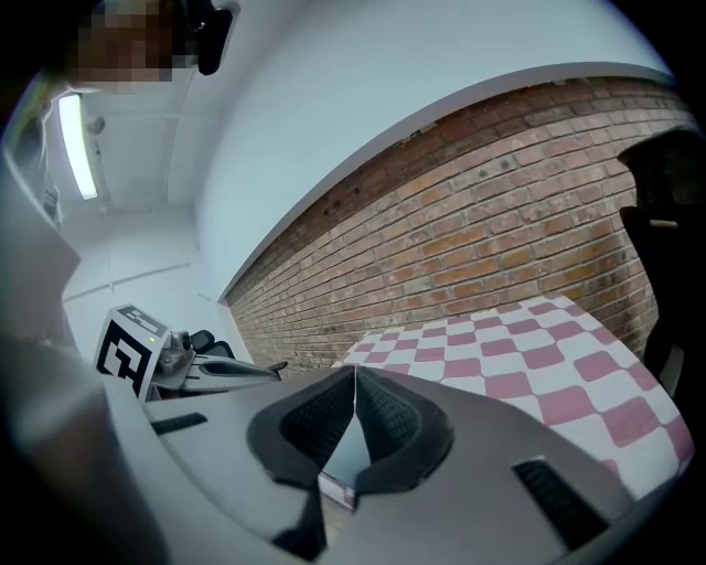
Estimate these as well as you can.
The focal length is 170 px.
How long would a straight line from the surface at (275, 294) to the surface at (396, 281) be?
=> 96.6 cm
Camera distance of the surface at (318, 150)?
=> 56.2 cm
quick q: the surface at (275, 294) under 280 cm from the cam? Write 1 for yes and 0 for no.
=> 1
